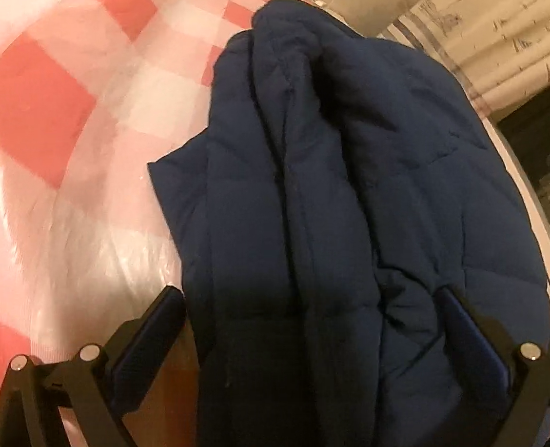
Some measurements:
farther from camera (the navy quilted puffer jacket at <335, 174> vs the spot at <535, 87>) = spot at <535, 87>
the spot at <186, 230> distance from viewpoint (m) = 0.125
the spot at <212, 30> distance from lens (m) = 0.213
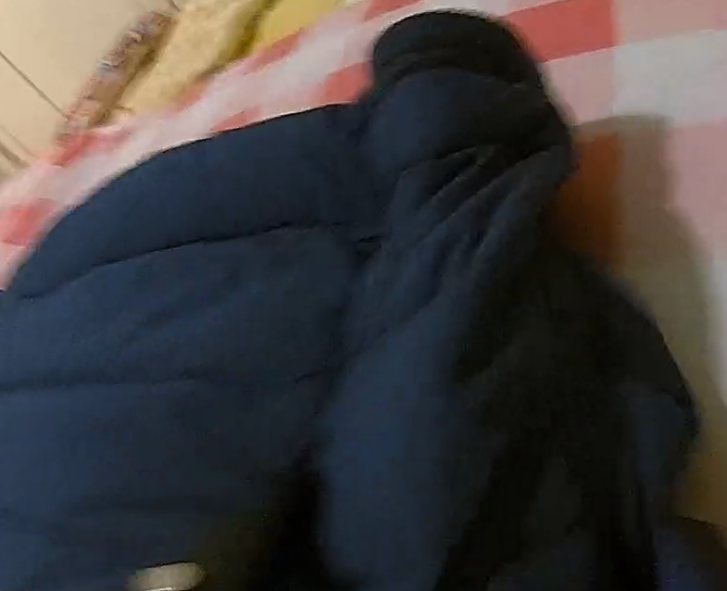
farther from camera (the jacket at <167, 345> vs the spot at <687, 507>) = jacket at <167, 345>
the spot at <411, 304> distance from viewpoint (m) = 0.122
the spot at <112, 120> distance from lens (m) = 0.973
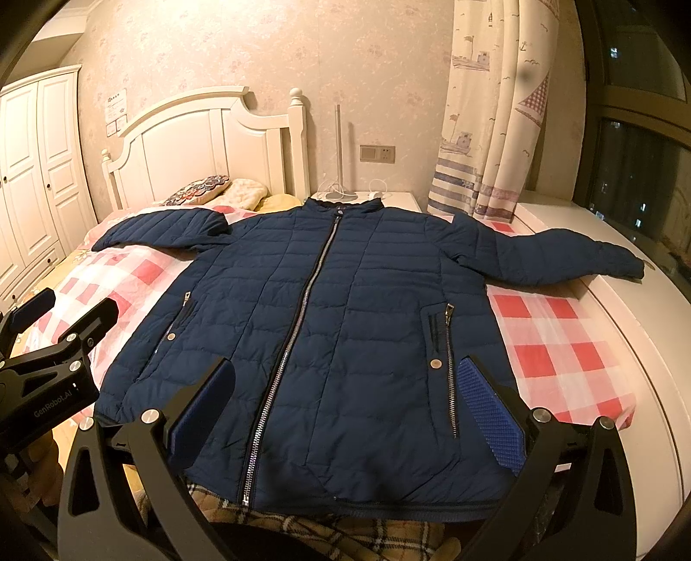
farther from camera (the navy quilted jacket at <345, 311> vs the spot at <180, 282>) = spot at <180, 282>
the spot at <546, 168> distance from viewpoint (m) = 0.688
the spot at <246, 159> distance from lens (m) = 1.215
